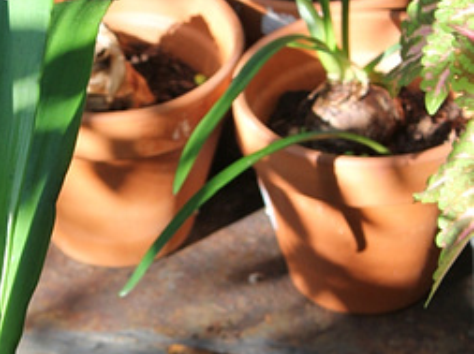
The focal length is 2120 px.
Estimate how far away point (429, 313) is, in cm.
145.8
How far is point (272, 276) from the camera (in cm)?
150.6
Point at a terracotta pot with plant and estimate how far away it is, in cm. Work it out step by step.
Position in the image: (341, 191)
Endpoints: (285, 30), (386, 311)
Span in pixels = sqrt((386 - 285)^2 + (311 - 30)^2) = 299 px
Actual span: about 19.7 cm
Depth = focal length * actual span / span in pixels = 2120 * 19.7 / 299 = 139.7 cm
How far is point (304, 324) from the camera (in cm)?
146.1
